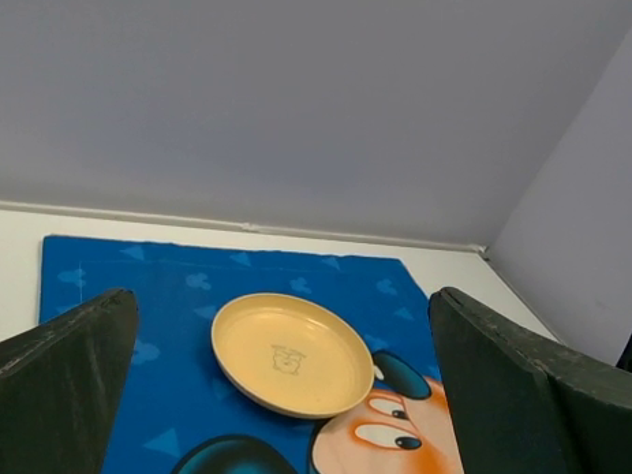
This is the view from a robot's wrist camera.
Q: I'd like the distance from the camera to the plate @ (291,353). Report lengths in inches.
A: Roughly 25.4 inches from the viewpoint.
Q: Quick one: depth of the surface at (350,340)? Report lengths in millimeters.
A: The depth is 682 millimeters.
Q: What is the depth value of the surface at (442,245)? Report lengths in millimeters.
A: Close to 1068 millimeters.
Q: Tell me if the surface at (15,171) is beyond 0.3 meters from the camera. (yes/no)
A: Yes.
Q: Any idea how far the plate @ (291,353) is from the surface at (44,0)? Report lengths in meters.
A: 0.494 meters
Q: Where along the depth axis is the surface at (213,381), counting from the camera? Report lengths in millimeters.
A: Depth: 571 millimeters.
